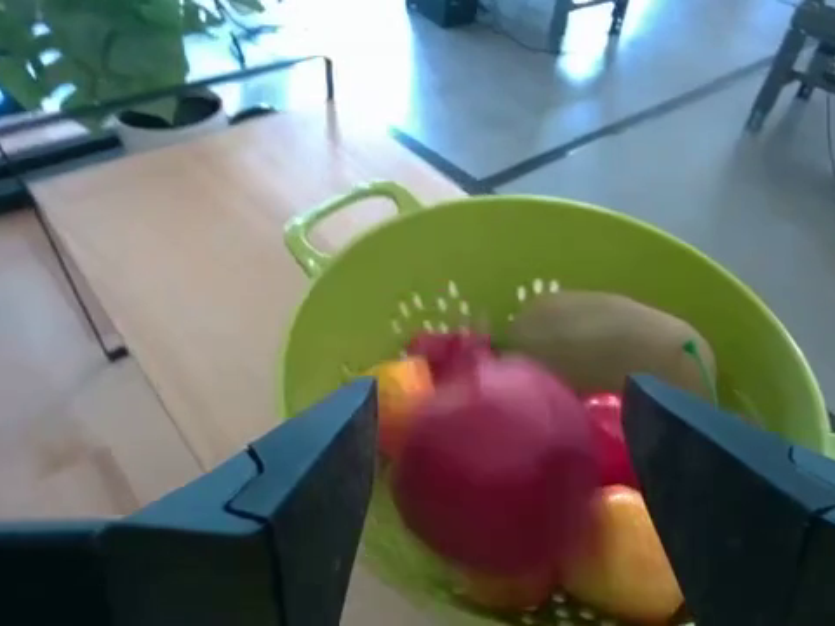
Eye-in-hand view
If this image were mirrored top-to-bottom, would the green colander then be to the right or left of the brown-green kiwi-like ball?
Right
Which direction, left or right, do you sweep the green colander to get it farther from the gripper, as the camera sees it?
Right
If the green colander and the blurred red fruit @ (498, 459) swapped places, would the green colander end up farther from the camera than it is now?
No
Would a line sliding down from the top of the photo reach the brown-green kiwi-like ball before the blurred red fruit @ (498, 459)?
Yes
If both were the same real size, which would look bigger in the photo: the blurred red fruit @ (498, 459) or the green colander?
The blurred red fruit
